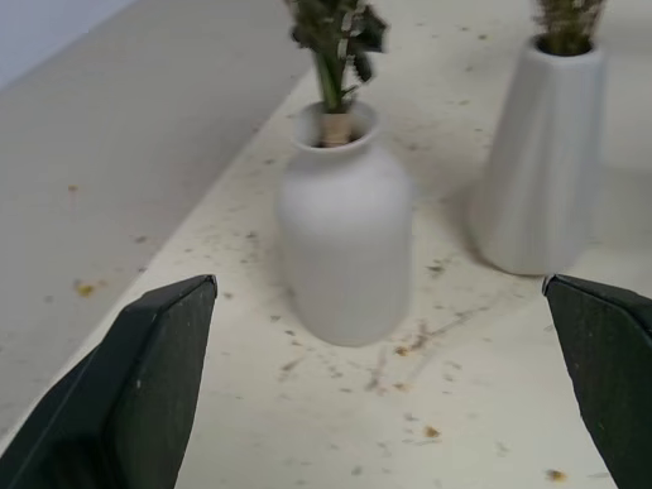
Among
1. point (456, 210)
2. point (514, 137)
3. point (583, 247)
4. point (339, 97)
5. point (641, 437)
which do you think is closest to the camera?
point (641, 437)

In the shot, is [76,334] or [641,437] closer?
[641,437]

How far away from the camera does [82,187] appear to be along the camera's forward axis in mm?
465

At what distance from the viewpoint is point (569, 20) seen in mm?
253

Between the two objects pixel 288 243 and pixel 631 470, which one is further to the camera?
pixel 288 243

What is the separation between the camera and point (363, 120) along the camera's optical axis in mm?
259

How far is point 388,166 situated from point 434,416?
0.14 meters

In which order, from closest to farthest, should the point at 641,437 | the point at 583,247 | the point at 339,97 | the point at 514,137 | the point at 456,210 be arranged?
the point at 641,437 < the point at 339,97 < the point at 514,137 < the point at 583,247 < the point at 456,210

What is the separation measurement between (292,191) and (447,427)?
153 millimetres

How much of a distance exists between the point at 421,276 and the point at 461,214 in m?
0.07

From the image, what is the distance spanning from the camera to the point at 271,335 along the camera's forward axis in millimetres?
323

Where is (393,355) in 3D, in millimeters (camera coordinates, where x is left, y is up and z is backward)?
(-42, -69, -304)

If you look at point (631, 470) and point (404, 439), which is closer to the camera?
point (631, 470)

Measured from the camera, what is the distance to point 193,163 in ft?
1.55

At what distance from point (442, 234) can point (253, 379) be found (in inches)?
6.85

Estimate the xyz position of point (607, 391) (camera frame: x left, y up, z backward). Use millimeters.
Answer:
(-47, -24, -81)

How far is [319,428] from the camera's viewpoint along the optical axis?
0.903 feet

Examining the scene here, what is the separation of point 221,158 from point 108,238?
0.417 ft

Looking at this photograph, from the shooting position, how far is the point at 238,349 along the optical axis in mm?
318

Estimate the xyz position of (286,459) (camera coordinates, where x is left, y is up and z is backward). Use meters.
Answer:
(0.021, -0.116, -0.264)

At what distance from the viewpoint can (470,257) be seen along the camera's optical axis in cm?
35.4

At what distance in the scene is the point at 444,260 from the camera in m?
0.35
